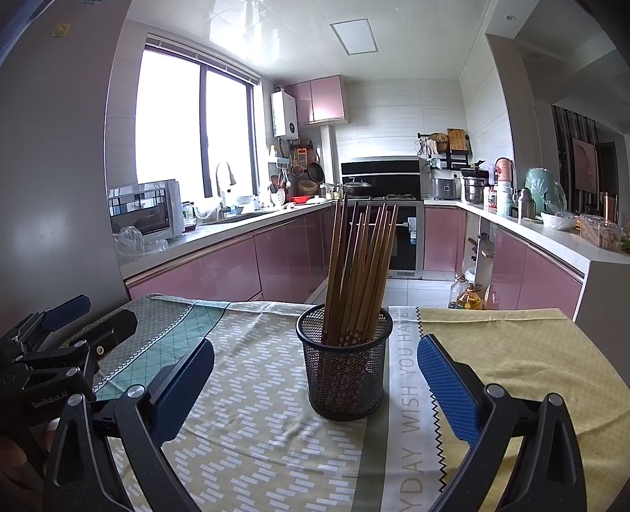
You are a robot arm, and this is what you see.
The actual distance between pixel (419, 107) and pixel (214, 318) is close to one hundred seventeen inches.
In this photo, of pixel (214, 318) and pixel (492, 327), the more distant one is pixel (214, 318).
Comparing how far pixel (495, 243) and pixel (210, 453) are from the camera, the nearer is pixel (210, 453).
